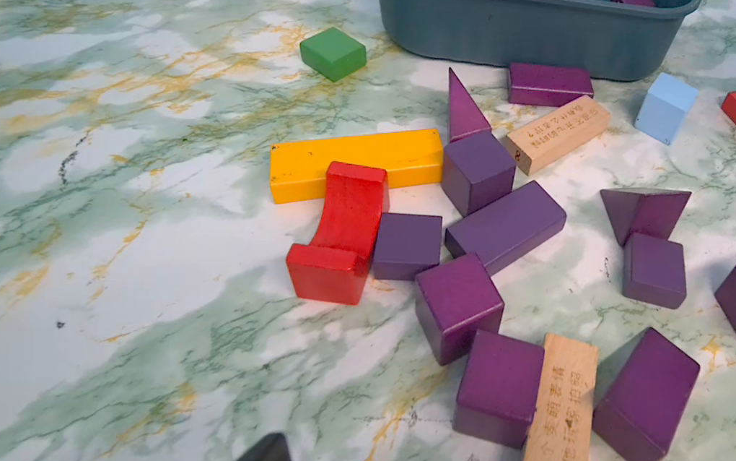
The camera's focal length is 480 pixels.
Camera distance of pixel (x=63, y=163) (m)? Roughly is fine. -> About 0.31 meters.
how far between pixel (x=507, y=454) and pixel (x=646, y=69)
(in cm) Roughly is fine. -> About 28 centimeters.
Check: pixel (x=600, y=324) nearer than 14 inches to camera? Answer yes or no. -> Yes.
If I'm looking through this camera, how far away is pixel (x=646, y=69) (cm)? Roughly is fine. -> About 32 centimeters.
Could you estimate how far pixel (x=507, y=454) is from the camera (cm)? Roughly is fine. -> About 20 centimeters.
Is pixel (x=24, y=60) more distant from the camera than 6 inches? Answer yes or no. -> Yes.
